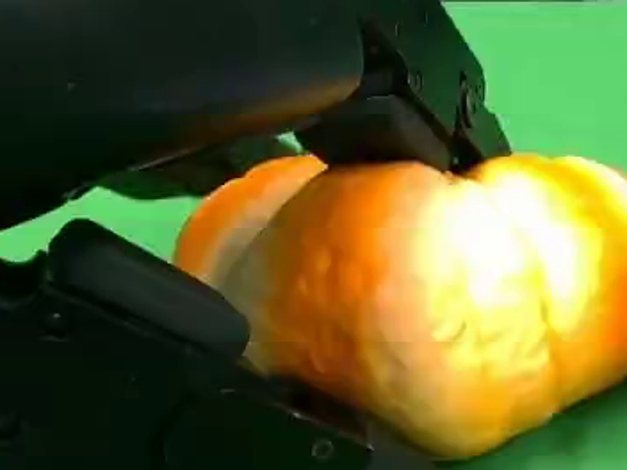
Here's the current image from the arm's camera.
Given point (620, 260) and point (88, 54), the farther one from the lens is point (620, 260).
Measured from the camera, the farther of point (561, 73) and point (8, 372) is point (561, 73).
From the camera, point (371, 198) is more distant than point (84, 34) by five centimetres.
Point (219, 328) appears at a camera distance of nine centimetres.
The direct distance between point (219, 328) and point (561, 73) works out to twenty-four centimetres.
